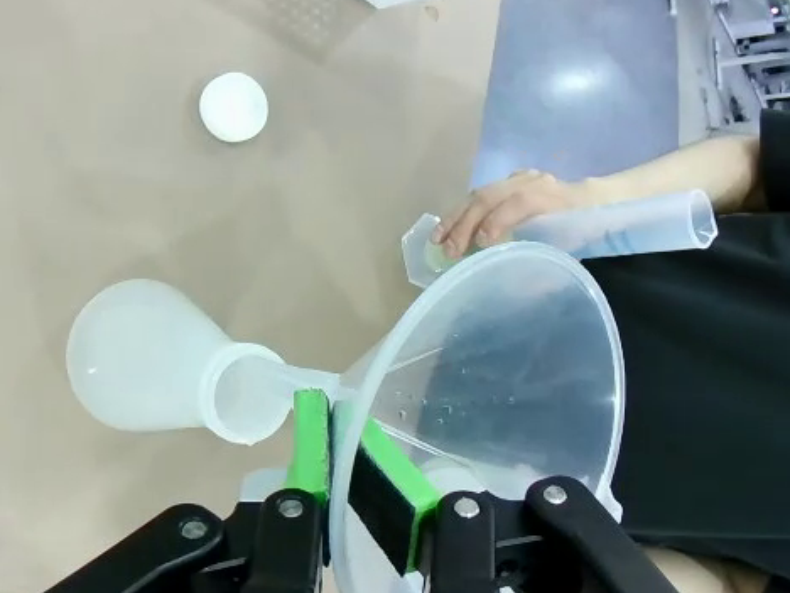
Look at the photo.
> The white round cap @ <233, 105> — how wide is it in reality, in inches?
Around 2.1 in.
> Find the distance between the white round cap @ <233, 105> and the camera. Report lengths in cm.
Around 45.4 cm.
